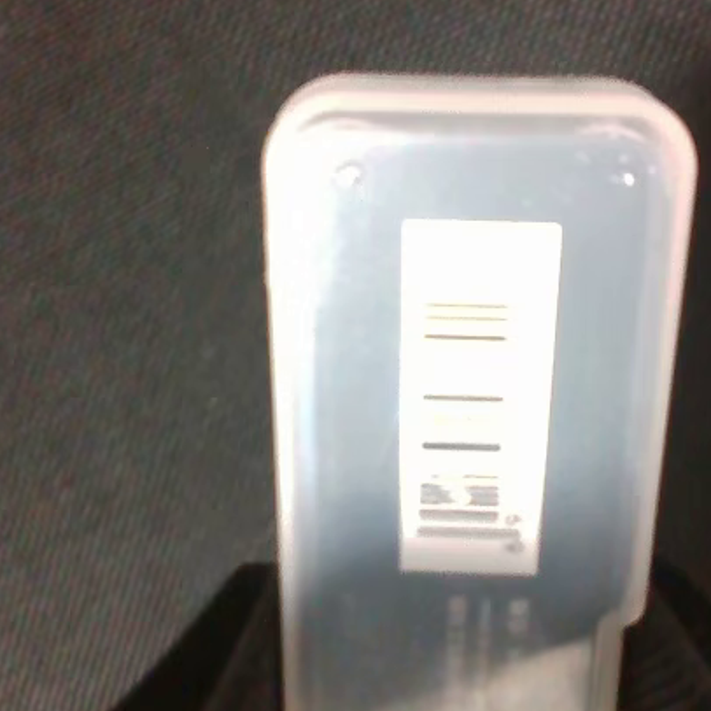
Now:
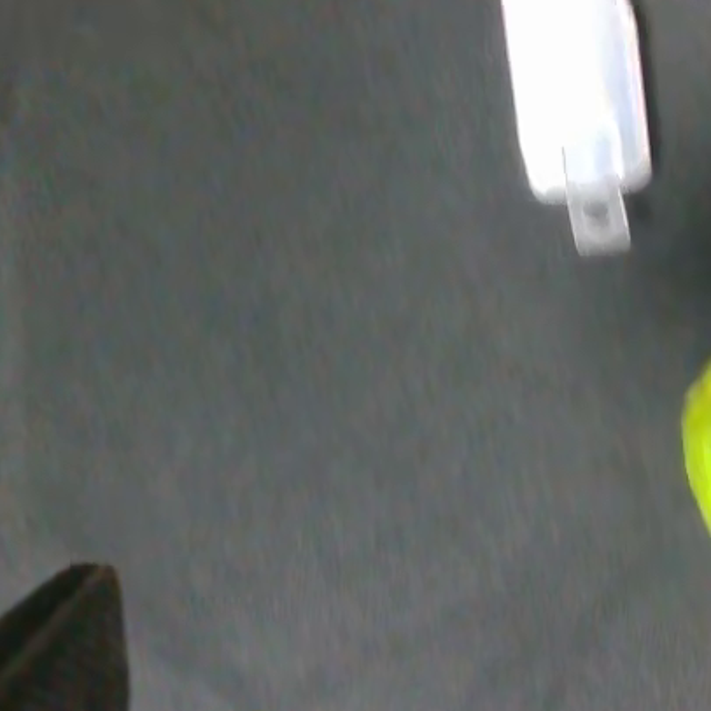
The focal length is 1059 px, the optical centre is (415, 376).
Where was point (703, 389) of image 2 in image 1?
out of view
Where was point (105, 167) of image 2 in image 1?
[47, 364]
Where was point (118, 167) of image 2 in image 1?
[65, 368]
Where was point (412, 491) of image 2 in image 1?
out of view
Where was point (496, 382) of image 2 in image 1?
out of view
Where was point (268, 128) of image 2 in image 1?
hidden
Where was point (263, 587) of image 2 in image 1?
out of view
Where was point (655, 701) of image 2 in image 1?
out of view
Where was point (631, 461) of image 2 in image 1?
out of view
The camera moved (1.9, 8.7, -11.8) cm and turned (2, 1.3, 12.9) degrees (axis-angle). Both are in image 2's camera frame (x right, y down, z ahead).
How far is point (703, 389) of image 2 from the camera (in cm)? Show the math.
In image 1: out of view, so can't triangulate
Estimated depth ≈ 30.5 cm
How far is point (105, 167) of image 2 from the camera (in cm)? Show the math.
In image 1: (47, 364)
Lens distortion: small
Corrected for the turn = (47, 364) rotated by (-2, -1.3, -12.9) degrees = (30, 487)
Disparity in y = 487 - 167 = 320 px
Pixels from centre = 487 - 376 = 111 px
Depth = (focal length · move down - pixels from centre · move ahead) / disparity = (1059 · 8.7 - 111 · (-11.8)) / 320 = (9213.3 - (-1309.8)) / 320 = 10523.1 / 320 = 32.9 cm
